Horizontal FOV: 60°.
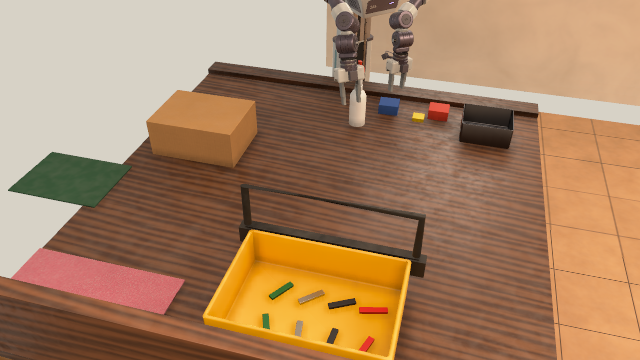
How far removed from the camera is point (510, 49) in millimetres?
4214

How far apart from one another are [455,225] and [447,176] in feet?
0.90

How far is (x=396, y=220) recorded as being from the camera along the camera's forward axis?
1864mm

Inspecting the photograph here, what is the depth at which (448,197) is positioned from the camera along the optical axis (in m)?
1.96

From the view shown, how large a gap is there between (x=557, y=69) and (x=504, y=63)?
391mm

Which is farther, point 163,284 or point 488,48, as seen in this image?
point 488,48

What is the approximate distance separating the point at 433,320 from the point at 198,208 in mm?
874

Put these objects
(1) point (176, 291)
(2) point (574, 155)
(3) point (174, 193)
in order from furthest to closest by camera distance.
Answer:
(2) point (574, 155)
(3) point (174, 193)
(1) point (176, 291)

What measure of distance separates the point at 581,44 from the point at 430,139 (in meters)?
2.46

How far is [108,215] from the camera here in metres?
1.87

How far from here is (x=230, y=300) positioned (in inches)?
60.44

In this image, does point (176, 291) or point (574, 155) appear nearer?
point (176, 291)

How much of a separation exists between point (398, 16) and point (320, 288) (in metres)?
1.20

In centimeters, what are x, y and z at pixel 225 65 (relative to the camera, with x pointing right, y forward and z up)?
(-46.8, 273.6, 56.7)

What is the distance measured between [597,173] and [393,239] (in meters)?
2.32

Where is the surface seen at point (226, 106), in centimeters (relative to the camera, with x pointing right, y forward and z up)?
(-36.7, 216.6, 28.8)

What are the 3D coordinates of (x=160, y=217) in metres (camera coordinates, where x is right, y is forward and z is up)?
(-0.539, 1.867, -0.127)

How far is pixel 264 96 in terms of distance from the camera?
2.54 meters

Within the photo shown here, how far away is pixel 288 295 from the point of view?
1.59 metres

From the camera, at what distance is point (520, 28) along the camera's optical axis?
13.461 feet

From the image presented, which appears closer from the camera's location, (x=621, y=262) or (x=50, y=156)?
(x=50, y=156)

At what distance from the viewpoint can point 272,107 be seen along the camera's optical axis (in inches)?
96.86

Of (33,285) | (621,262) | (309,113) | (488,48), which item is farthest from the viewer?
(488,48)
